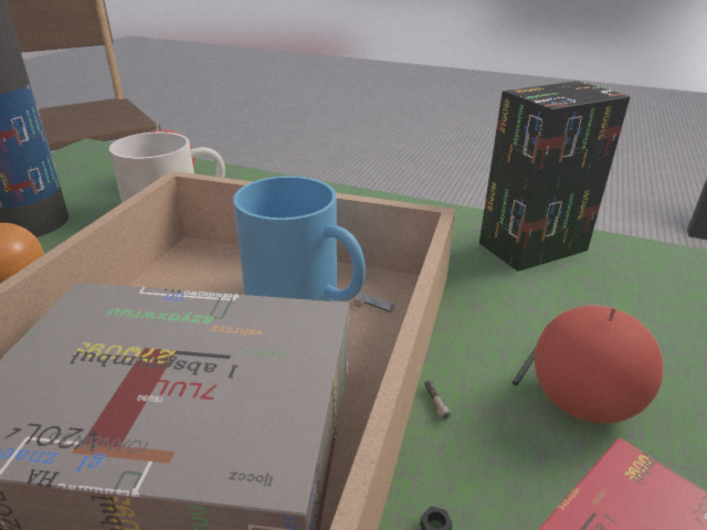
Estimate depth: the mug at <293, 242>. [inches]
17.0 in

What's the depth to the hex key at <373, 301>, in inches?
19.5 in

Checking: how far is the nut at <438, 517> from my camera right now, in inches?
12.7 in

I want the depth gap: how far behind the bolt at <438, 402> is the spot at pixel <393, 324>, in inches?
3.3 in

